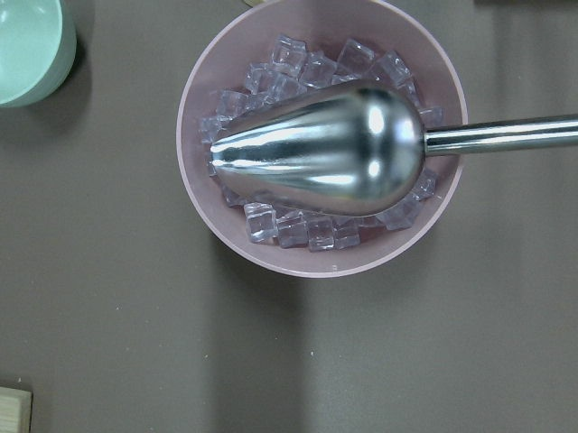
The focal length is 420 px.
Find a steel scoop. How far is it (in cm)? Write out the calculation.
Pixel: (340, 149)
Opposite edges: (376, 82), (410, 188)
Apparent span = √((410 − 376)² + (188 − 82)²) = 111 px
Actual span ≈ 7.3 cm
Distance from the camera = focal length × actual span ÷ apparent span = 420 × 7.3 ÷ 111 = 27.6 cm
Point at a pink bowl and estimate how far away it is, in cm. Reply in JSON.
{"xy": [321, 23], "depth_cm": 31.6}
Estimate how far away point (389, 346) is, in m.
0.369
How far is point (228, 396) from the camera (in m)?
0.384
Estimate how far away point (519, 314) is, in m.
0.358
